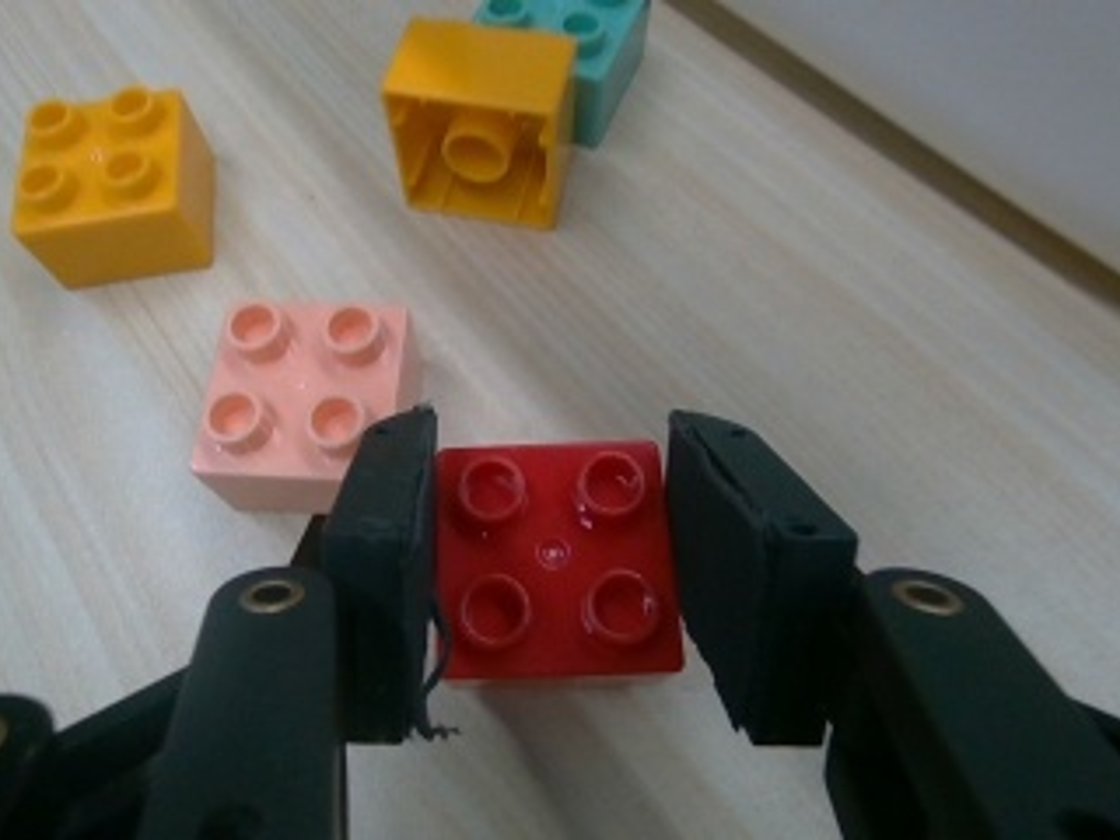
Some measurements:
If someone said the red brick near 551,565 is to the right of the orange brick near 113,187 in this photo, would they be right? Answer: Yes
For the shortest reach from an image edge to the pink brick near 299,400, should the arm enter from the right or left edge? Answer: Left
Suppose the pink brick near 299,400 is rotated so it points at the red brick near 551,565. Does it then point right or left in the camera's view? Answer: Right
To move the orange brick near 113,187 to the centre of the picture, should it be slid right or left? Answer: Right
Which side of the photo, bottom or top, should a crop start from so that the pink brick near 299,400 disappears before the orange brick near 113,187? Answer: Bottom
